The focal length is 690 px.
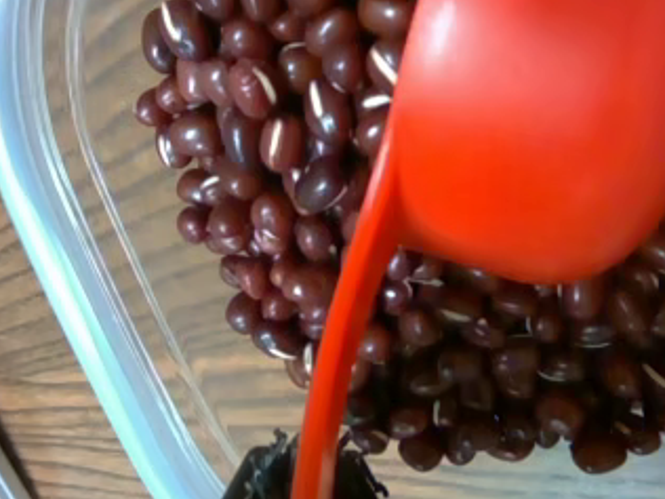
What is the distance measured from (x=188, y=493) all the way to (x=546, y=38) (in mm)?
76

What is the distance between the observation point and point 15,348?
0.241 meters

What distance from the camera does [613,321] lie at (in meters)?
0.097

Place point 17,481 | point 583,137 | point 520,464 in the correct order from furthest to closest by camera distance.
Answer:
point 17,481 > point 520,464 > point 583,137

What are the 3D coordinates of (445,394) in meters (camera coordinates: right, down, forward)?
(0.018, 0.023, 0.108)

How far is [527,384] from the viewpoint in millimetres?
104

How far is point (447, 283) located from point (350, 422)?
0.089ft

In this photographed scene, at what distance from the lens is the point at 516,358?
10.3cm

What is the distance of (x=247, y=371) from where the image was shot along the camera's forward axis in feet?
0.620

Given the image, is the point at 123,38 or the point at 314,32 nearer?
the point at 314,32

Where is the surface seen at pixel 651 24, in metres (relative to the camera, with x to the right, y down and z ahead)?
(0.030, -0.021, 0.064)

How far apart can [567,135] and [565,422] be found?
0.169ft

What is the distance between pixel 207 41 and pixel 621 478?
0.122m

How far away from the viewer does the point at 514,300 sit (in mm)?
99

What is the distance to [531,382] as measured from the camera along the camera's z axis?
0.104 m

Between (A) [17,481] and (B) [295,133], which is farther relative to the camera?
(A) [17,481]

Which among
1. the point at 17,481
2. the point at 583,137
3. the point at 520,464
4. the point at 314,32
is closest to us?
the point at 583,137

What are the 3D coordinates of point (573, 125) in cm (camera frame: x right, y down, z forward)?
(2.4, -1.2, 6.8)

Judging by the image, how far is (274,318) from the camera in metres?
0.105

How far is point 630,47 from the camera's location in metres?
0.065

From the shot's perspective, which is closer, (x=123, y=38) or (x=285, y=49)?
(x=285, y=49)

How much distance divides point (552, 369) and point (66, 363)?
17.8 centimetres

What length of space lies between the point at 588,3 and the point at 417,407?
0.066 meters
